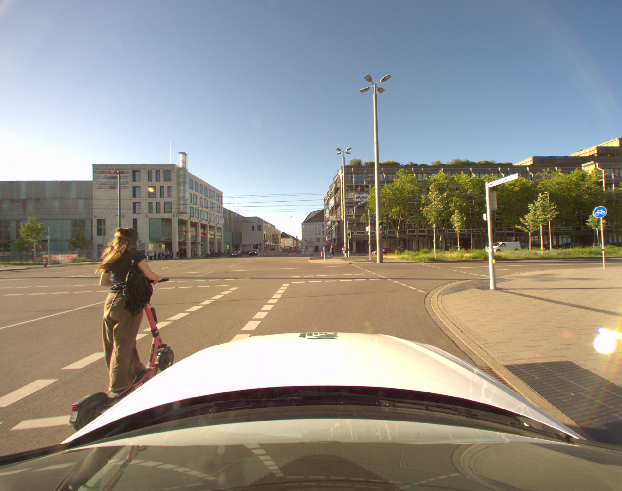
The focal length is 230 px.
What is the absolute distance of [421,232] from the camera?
55.7 m

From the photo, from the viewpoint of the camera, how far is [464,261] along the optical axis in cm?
1789

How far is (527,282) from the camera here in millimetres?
8725

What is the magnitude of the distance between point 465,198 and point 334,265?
4047 centimetres

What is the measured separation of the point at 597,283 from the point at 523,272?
367cm

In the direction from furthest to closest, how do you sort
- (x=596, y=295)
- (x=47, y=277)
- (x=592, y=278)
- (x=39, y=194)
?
(x=39, y=194), (x=47, y=277), (x=592, y=278), (x=596, y=295)

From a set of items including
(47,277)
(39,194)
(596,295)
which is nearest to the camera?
(596,295)

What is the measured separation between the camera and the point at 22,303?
6652 mm

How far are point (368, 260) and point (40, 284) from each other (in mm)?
19448

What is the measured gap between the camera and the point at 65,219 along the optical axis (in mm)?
50540

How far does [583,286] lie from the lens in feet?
25.0

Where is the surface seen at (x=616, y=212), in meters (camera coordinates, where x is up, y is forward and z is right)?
(6.93, 51.92, 67.19)

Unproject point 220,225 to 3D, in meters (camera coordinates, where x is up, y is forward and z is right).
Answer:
(6.07, 76.09, -30.97)

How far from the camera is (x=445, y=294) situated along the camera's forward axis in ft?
23.2

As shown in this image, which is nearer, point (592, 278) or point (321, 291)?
point (321, 291)

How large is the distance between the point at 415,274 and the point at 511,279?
3.74 metres

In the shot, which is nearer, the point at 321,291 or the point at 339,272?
the point at 321,291

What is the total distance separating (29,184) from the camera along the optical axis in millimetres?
50582

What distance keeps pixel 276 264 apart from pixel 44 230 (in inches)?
1393

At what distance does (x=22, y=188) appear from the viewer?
165ft

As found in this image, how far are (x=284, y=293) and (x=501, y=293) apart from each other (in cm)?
661

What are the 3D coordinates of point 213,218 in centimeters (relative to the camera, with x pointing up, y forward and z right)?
(769, 7133, -3117)

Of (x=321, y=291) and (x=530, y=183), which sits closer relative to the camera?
(x=321, y=291)
